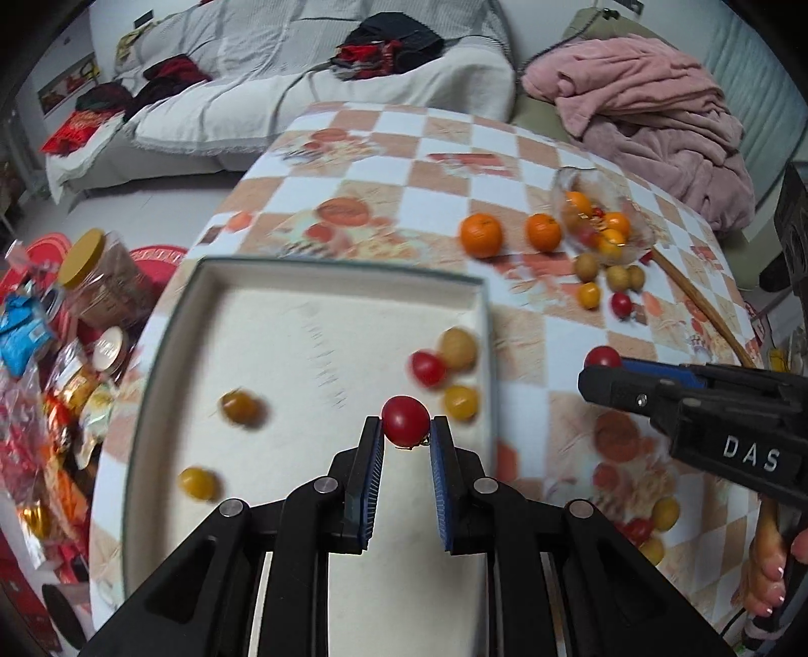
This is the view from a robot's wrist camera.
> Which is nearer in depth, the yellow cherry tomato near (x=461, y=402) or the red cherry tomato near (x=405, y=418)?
The red cherry tomato
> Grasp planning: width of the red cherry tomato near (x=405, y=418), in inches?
Roughly 0.7 in
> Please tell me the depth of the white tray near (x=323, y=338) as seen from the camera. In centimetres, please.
Roughly 20.4 cm
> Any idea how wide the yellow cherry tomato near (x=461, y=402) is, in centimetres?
Roughly 2.0 cm
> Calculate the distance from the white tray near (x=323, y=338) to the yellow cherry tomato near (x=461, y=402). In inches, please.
Roughly 3.9 in
